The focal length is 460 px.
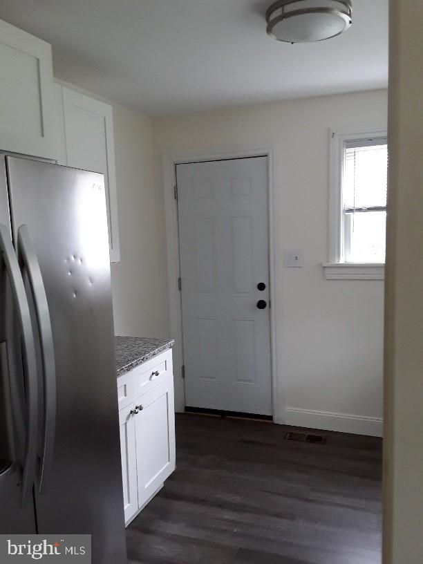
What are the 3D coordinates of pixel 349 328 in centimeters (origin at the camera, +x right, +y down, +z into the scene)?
(101, 34, 339)

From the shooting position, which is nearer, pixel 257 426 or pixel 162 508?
pixel 162 508

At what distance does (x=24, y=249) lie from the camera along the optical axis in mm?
1303

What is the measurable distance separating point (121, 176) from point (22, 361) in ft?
7.39

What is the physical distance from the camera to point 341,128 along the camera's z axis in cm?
325

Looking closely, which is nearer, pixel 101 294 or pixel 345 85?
pixel 101 294

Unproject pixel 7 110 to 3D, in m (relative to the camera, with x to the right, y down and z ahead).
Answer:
(-0.77, -0.64, 1.74)

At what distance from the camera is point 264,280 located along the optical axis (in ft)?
11.8

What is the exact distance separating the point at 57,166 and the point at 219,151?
88.0 inches

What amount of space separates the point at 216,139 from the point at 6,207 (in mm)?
2504

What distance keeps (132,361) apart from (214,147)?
196 cm

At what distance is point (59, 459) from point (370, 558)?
1.52m

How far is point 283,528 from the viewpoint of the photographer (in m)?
2.36

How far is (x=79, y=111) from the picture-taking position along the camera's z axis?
89.7 inches

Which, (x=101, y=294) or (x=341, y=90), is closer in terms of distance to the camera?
(x=101, y=294)

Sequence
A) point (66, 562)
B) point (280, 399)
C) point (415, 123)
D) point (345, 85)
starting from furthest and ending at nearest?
point (280, 399)
point (345, 85)
point (66, 562)
point (415, 123)

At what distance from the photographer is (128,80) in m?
2.73

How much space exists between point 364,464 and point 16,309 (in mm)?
2545

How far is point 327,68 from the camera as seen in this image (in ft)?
8.77

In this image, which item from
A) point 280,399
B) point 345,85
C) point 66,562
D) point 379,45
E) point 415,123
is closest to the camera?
point 415,123

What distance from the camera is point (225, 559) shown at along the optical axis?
214 centimetres

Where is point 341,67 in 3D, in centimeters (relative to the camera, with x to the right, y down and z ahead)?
(74, -123, 265)

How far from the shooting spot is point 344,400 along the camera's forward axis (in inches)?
136
